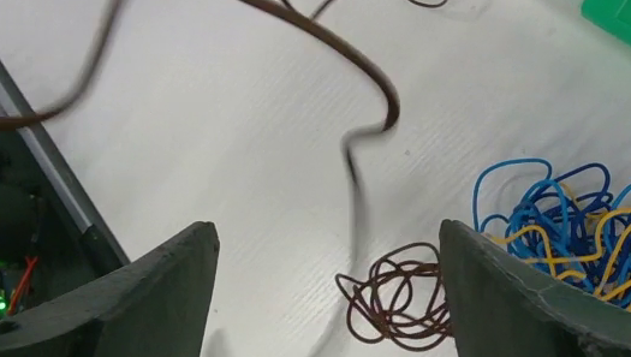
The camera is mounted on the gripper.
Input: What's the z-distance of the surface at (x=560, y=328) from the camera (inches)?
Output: 2.9
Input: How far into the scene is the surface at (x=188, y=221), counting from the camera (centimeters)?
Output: 34.7
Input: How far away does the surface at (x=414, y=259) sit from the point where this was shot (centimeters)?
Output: 27.6
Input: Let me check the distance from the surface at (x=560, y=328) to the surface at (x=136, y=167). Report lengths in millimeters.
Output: 343
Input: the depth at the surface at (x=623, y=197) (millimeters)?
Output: 236
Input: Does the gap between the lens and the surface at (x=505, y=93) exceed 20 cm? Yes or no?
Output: yes
